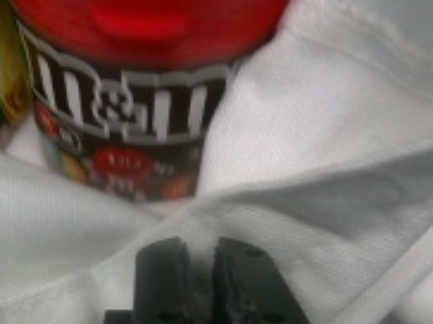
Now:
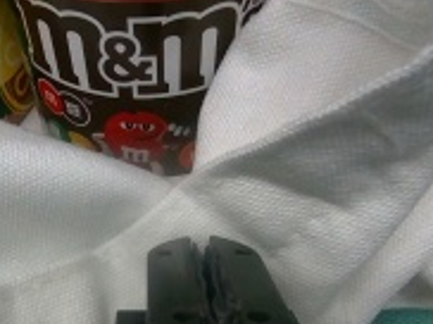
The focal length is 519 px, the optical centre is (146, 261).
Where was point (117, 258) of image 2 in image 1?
[112, 277]
